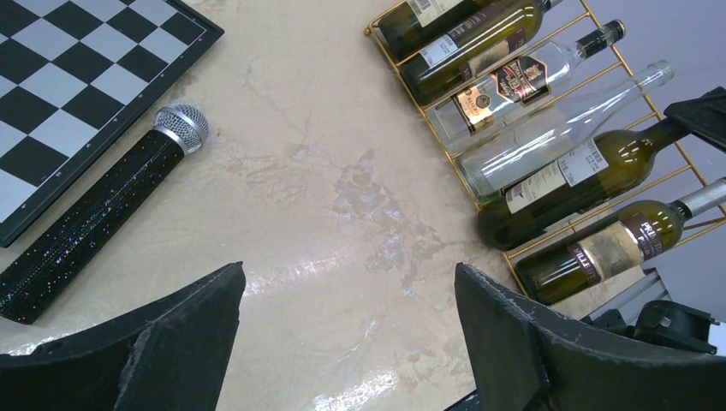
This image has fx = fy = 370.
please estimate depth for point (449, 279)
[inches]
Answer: about 19.6 in
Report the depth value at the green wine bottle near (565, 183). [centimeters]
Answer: about 48.1 cm
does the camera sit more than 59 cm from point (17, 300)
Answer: no
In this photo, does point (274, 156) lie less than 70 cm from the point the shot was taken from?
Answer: yes
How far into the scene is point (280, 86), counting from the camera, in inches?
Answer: about 18.9 in
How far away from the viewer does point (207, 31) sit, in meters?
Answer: about 0.435 m
